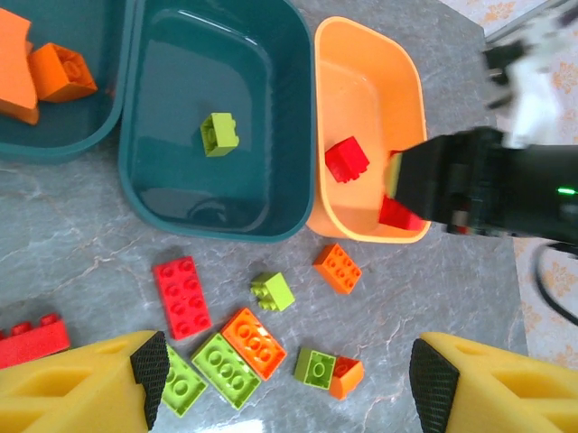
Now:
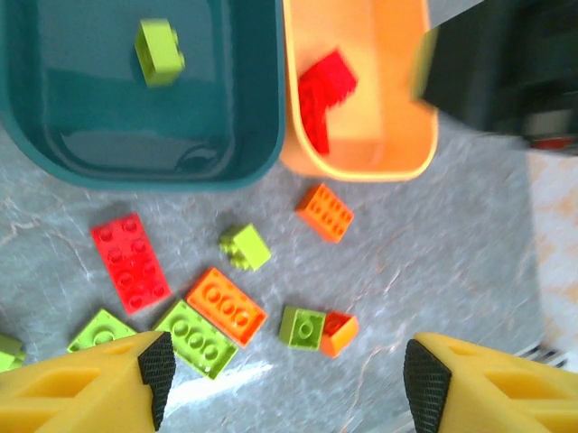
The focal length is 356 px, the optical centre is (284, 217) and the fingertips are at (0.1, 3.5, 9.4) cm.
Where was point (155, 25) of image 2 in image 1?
[221, 116]
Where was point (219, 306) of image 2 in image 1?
[247, 342]
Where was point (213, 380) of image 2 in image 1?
[238, 408]
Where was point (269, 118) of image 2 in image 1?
[301, 188]
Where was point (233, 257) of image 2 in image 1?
[261, 300]
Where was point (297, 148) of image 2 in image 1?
[321, 212]
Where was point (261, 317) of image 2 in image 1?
[281, 355]
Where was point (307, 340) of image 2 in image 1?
[319, 379]
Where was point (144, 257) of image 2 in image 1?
[193, 293]
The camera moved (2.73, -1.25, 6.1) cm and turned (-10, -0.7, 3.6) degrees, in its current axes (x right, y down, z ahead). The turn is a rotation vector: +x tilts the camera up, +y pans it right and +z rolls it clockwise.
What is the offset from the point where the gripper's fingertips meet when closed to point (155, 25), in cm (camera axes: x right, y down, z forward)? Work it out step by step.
Match in image 1: (221, 116)
Lens distortion: small
With the camera's turn undone = (221, 116) rotated by (10, 0.7, -3.6) degrees = (213, 49)
Disparity in x = 213 − 155 = 58 px
Pixels from centre = 213 − 284 = -71 px
Depth = (focal length × move right − pixels from centre × move ahead) ÷ disparity = (356 × 2.73 − (-71) × 6.1) ÷ 58 = (971.88 − (-433.1)) ÷ 58 = 1404.98 ÷ 58 = 24.2 cm
Right of the camera = (x − centre x) × depth ÷ focal length = (155 − 284) × 24.2 ÷ 356 = -8.8 cm
Down from the camera = (y − centre y) × depth ÷ focal length = (25 − 217) × 24.2 ÷ 356 = -13.1 cm
Offset = (right, down, depth) − fingertips = (-8.8, -13.1, 24.2) − (0.1, 3.5, 9.4) = (-8.9, -16.6, 14.8) cm
If I closed now, would that point be between the fingertips? no
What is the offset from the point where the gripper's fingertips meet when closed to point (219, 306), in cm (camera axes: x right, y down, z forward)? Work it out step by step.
Match in image 1: (247, 342)
Lens distortion: small
With the camera's turn undone = (247, 342) rotated by (10, 0.7, -3.6) degrees = (259, 277)
Disparity in x = 259 − 219 = 40 px
Pixels from centre = 259 − 284 = -25 px
Depth = (focal length × move right − pixels from centre × move ahead) ÷ disparity = (356 × 2.73 − (-25) × 6.1) ÷ 40 = (971.88 − (-152.5)) ÷ 40 = 1124.38 ÷ 40 = 28.1 cm
Right of the camera = (x − centre x) × depth ÷ focal length = (219 − 284) × 28.1 ÷ 356 = -5.1 cm
Down from the camera = (y − centre y) × depth ÷ focal length = (306 − 217) × 28.1 ÷ 356 = 7.0 cm
Offset = (right, down, depth) − fingertips = (-5.1, 7.0, 28.1) − (0.1, 3.5, 9.4) = (-5.2, 3.5, 18.7) cm
If I closed now, would that point be between the fingertips? no
